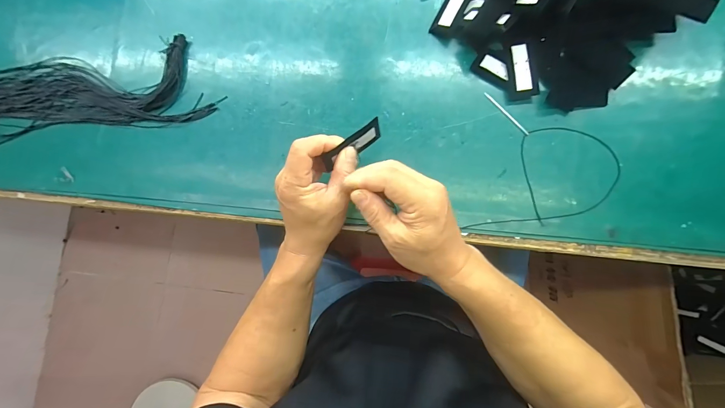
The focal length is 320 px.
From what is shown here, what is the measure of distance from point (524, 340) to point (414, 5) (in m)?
0.41

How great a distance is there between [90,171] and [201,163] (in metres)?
0.15

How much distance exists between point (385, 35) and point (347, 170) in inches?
8.25

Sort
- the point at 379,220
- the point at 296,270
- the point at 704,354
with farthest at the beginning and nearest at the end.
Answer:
the point at 704,354
the point at 296,270
the point at 379,220

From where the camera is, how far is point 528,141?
38.6 centimetres

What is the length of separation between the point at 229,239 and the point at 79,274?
1.826 ft

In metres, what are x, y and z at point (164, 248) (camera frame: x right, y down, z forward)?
(-0.763, 0.171, 1.238)

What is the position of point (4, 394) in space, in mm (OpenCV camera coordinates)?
(-1154, 612, 1032)

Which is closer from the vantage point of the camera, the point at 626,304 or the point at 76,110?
the point at 76,110

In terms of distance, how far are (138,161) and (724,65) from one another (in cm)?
73.4

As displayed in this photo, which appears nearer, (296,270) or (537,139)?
(296,270)

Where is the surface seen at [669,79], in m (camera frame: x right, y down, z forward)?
(0.363, -0.147, 0.379)

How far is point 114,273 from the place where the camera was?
1.23 metres

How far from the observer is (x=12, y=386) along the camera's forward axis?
1057 mm

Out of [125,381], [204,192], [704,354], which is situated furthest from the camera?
[125,381]

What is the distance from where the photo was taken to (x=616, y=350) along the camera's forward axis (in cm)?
67.0

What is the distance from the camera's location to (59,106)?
1.437 feet

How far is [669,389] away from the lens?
0.55 m

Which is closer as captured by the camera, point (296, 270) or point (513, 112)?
point (296, 270)

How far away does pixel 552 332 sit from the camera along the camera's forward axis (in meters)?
0.31

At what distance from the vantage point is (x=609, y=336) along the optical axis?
692 mm

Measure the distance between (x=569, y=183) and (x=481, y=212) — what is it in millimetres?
109

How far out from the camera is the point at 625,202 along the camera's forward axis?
37.2 centimetres
